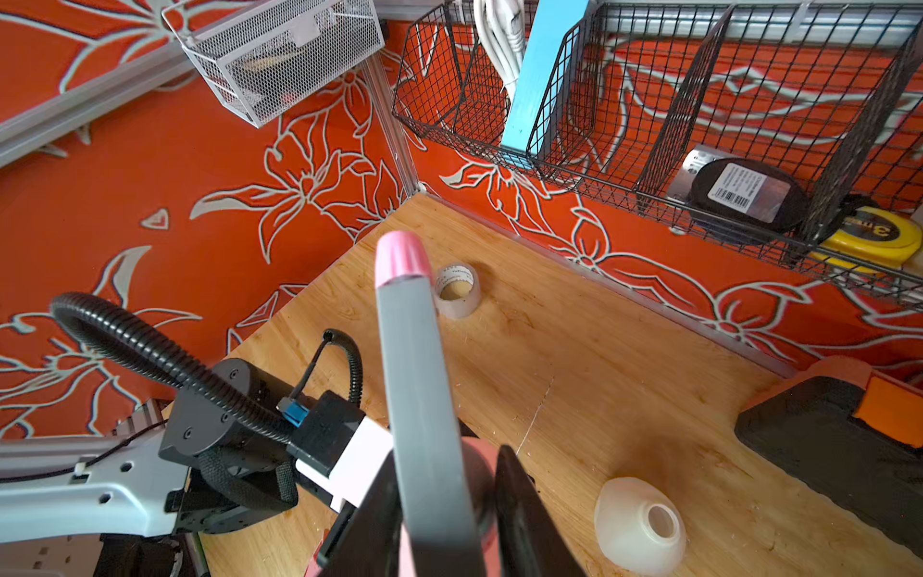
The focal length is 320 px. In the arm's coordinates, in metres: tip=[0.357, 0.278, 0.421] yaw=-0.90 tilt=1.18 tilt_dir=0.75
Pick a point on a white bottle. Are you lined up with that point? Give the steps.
White bottle: pixel (639, 521)
Where the gripper would land if lowered straight down: (453, 465)
Gap right in the image: about 0.116 m
Gap up in the image: about 0.013 m (measured in the arm's xy plane; from this camera angle, the point appears below the landing spot)
Image right, in the arm's axes = (cos(yaw), sin(yaw)) = (cos(-0.90), sin(-0.90)) = (0.622, -0.783)
Image up, in the arm's axes = (-sin(yaw), cos(yaw)) = (0.783, 0.622)
Move = gap right * image right + gap up * image up = 0.116 * (0.622, -0.783) + 0.013 * (0.783, 0.622) = (0.082, -0.083) m
Target = tip + move = (0.357, 0.278) + (0.082, -0.083) = (0.439, 0.195) m
Length of the move = sqrt(0.082^2 + (-0.083)^2) = 0.117 m
Lined up (within 0.02 m)? 0.117 >= 0.02, so no
